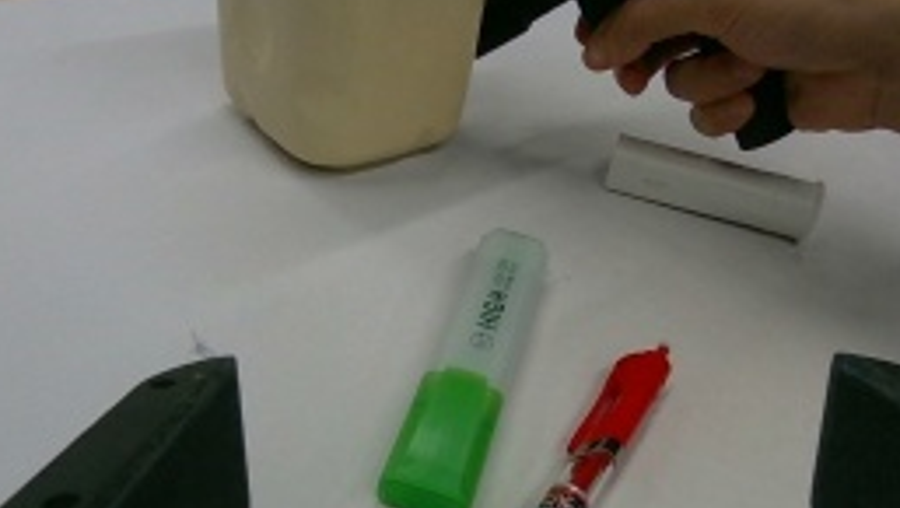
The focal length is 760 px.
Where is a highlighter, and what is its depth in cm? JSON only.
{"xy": [439, 453], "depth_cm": 19.4}
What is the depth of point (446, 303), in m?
0.259
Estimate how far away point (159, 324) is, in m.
0.225
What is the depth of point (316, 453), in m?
0.201
